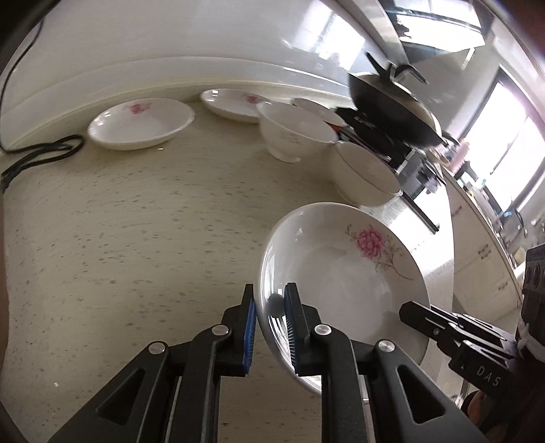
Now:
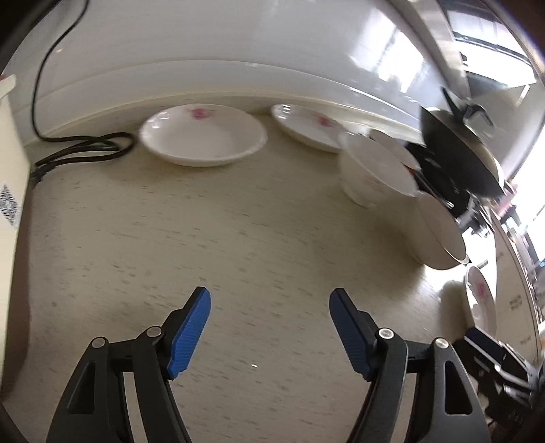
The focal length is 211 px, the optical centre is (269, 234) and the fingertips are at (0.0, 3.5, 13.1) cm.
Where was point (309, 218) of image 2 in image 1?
[235, 176]
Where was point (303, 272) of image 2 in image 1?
[229, 216]
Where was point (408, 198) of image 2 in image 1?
[327, 145]
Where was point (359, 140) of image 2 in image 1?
[278, 106]
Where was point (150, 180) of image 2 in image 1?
[99, 167]
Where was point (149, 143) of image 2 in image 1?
[96, 137]
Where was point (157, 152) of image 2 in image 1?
[103, 142]
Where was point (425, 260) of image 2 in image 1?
[358, 200]
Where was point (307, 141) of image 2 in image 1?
[232, 116]
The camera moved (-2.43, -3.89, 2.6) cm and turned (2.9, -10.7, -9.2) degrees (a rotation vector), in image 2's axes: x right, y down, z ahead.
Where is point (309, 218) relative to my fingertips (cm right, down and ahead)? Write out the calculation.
Same point in image 1: (235, 176)
Lens distortion: too large to triangulate
Depth: about 20.2 cm
Right of the camera: about 4.0 cm
Down from the camera: about -1.5 cm
From the fingertips = (right, down, depth) - fingertips = (4.0, -1.5, 20.2) - (0.0, 3.5, 13.1) = (4.0, -5.0, 7.1) cm
Is that point where the fingertips would close? no
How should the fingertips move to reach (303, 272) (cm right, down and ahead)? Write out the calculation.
Same point in image 1: (229, 216)
Lens distortion: small
Without the rotation = (229, 216) rotated by (-2.9, 10.7, 9.2) degrees = (271, 224)
Disparity in y = 224 - 272 = -48 px
Pixels from centre = 224 - 234 = -10 px
Depth = (focal length * move down - pixels from centre * move ahead) / disparity = (211 * (-3.89) - (-10) * 2.6) / (-48) = (-820.79 - (-26)) / (-48) = -794.79 / (-48) = 16.6 cm
Right of the camera: about 2.8 cm
Down from the camera: about 3.1 cm
From the fingertips = (right, down, depth) - fingertips = (2.8, 3.1, 16.6) - (0.0, 3.5, 13.1) = (2.8, -0.4, 3.5) cm
Is that point where the fingertips would close? no
